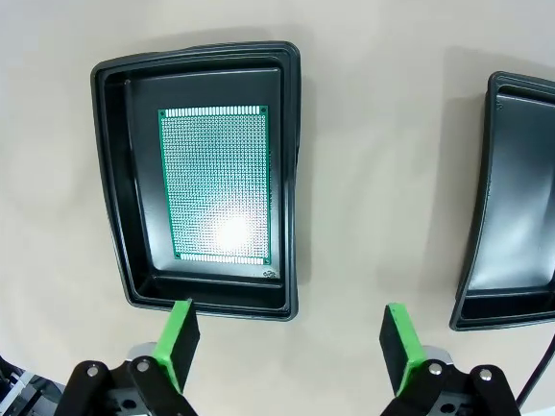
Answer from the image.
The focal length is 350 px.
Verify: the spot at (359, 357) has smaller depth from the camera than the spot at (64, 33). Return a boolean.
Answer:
False
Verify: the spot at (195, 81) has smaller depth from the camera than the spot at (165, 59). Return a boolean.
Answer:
False
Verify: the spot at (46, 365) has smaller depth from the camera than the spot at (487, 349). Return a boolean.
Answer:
False
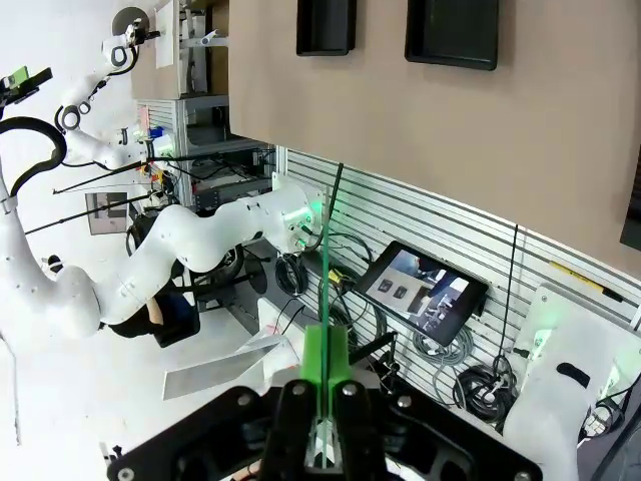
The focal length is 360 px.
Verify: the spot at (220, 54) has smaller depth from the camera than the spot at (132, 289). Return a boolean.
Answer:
False
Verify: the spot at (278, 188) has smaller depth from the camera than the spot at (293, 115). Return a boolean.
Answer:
False
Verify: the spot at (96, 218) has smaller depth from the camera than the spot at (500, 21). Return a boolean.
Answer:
False
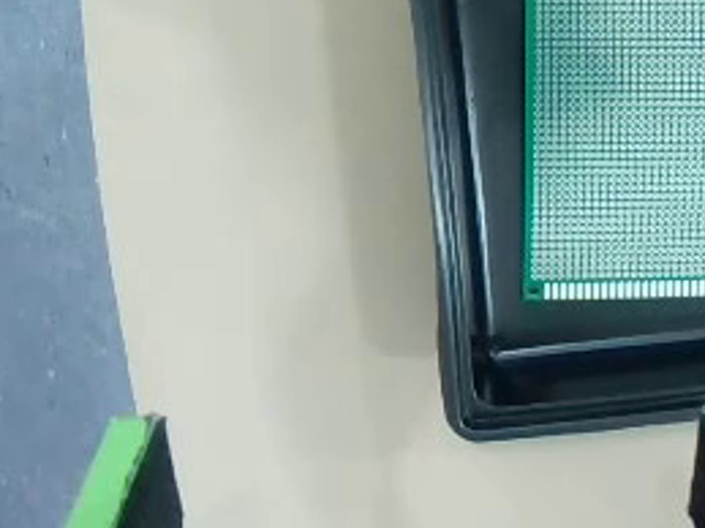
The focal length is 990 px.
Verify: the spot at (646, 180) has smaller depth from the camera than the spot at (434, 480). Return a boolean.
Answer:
True
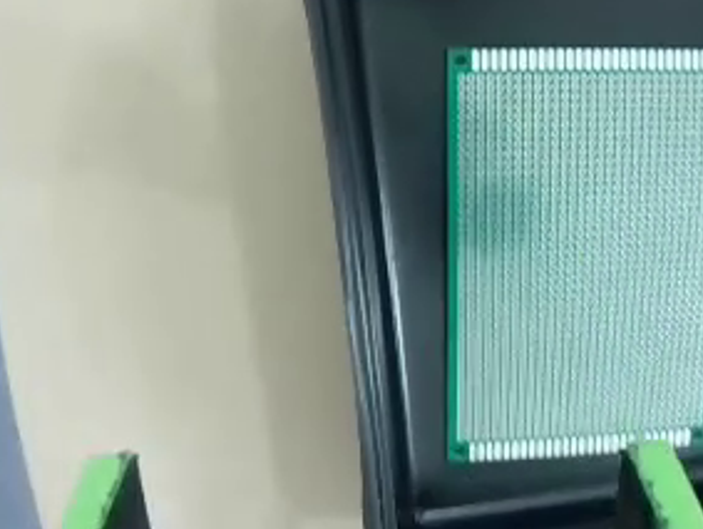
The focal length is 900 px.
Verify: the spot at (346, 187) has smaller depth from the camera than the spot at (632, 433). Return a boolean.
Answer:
True
